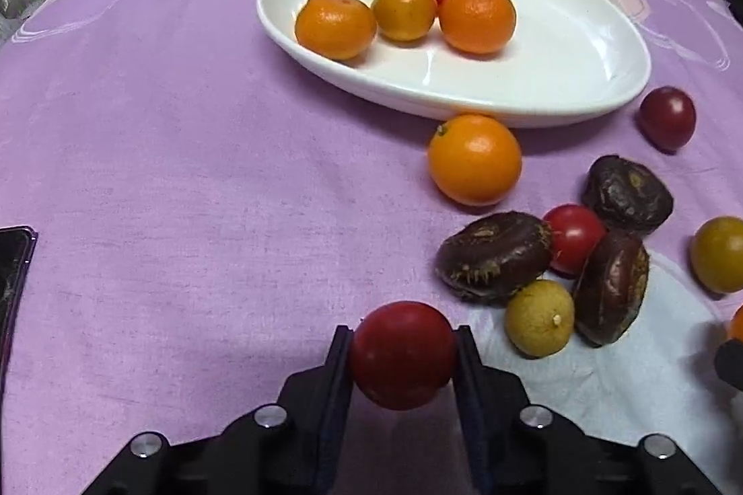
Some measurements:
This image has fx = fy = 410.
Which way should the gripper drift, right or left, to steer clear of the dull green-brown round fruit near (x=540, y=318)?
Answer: left
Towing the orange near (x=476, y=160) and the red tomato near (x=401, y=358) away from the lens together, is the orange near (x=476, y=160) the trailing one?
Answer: no
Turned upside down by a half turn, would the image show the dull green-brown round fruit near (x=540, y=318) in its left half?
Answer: yes
